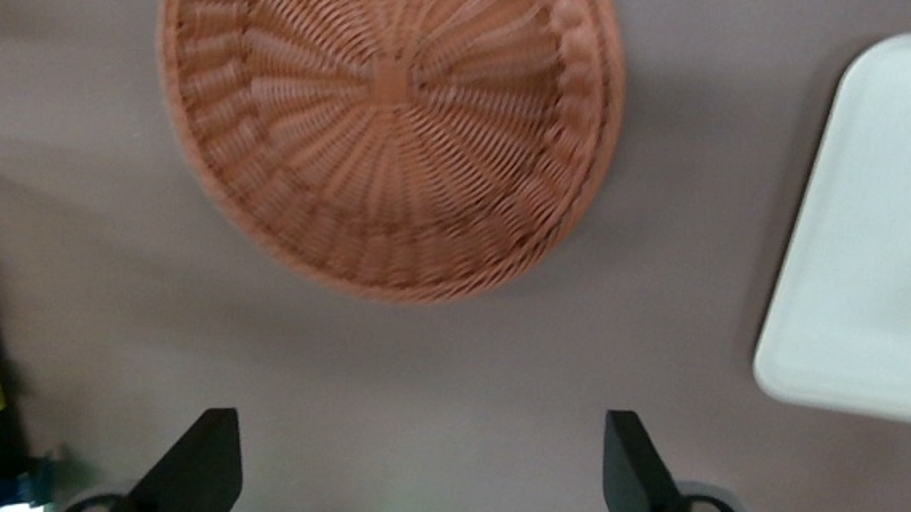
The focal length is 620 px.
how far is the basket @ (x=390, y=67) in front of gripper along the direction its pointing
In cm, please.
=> 27.2 cm
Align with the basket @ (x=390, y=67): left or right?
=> left
